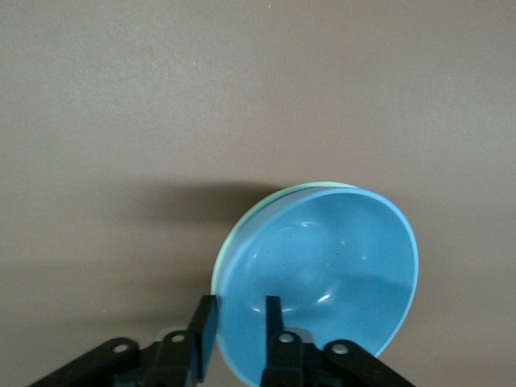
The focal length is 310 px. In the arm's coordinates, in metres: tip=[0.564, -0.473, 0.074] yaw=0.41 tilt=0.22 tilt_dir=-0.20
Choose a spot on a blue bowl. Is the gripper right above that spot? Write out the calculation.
Blue bowl: pixel (330, 247)
Going straight down, the gripper lands at: (232, 276)
Gap right in the picture ≈ 0.074 m
Gap up in the picture ≈ 0.009 m
Picture right, in the arm's axes = (cos(yaw), sin(yaw)) = (cos(0.41), sin(0.41)) = (0.917, 0.399)
Picture up, in the arm's axes = (-sin(yaw), cos(yaw)) = (-0.399, 0.917)
Move = gap right * picture right + gap up * picture up = 0.074 * (0.917, 0.399) + 0.009 * (-0.399, 0.917) = (0.064, 0.038) m
New position = tip + move = (0.564, -0.473) + (0.064, 0.038) = (0.628, -0.435) m
Distance to move = sqrt(0.064^2 + 0.038^2) = 0.074 m
Lined up (within 0.02 m)? 0.074 >= 0.02, so no
